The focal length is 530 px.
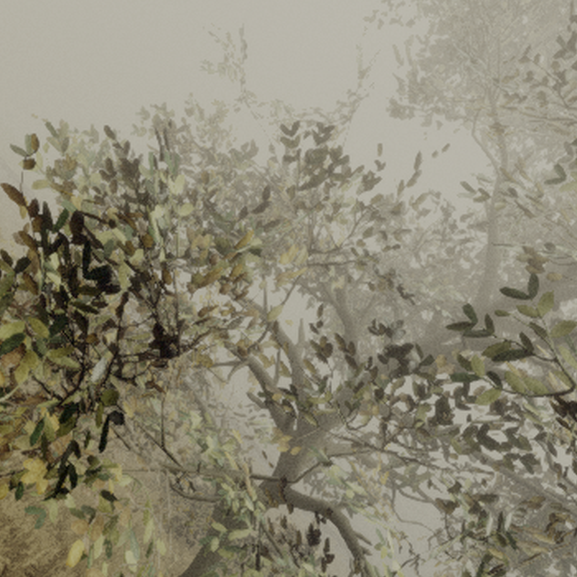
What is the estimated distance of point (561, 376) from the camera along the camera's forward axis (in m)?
3.64

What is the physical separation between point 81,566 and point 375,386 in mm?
6633

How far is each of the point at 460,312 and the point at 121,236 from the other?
9.86 metres

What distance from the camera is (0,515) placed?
8.05 meters

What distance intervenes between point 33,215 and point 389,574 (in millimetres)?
4058

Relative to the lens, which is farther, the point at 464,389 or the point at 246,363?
the point at 246,363

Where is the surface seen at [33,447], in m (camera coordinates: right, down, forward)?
(-1.81, 1.15, 3.78)

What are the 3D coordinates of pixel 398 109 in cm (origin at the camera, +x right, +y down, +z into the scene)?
(214, -343, 1029)

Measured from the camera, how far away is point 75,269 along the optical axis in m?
3.09

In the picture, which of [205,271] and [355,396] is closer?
[355,396]

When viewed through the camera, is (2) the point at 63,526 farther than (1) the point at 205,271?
Yes

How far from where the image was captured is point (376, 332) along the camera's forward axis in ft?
18.4

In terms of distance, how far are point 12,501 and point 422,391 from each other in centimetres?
693

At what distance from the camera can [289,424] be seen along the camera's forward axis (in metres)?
8.50

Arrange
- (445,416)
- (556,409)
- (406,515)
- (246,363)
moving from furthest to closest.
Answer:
(406,515) > (246,363) > (445,416) > (556,409)

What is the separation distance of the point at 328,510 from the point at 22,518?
5.31 metres

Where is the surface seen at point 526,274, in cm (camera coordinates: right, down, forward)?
(549, -29, 1201)

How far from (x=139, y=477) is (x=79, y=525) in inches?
436

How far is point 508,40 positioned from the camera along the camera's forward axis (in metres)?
11.6

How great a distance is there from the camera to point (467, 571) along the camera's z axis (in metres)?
4.32

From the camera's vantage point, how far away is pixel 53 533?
30.3ft

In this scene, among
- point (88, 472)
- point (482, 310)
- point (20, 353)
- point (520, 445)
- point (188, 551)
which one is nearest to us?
point (20, 353)
